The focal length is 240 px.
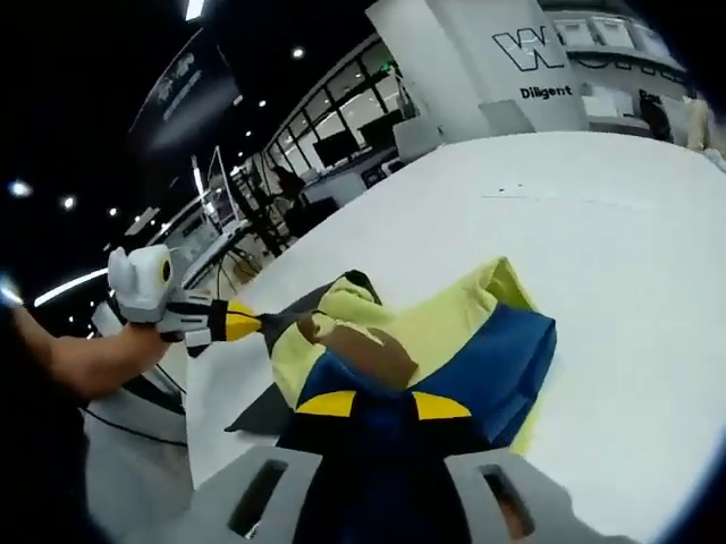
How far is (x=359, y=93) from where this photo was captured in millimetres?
2895

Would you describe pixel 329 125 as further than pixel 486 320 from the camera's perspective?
Yes

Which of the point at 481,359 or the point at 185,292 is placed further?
the point at 185,292

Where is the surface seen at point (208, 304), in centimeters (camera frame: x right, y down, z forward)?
(-20.2, 2.4, 23.4)

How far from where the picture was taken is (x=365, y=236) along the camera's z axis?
16.24 inches

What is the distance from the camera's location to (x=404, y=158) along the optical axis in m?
1.97

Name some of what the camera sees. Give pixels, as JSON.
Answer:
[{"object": "back wall", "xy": [545, 91]}]

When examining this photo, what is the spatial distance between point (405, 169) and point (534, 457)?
0.85 meters

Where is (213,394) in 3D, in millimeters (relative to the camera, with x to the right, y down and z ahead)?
(-230, 156, 253)

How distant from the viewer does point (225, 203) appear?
550 mm

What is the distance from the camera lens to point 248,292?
496 millimetres

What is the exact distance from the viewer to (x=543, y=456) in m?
0.08

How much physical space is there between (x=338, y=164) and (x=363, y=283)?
9.111 feet

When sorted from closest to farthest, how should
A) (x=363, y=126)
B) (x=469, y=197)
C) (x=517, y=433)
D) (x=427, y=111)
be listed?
(x=517, y=433) → (x=469, y=197) → (x=427, y=111) → (x=363, y=126)

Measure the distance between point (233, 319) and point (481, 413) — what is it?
10.11 inches

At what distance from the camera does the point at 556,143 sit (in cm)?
42.2

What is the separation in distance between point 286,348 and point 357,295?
0.08 m

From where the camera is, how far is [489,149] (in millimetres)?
582
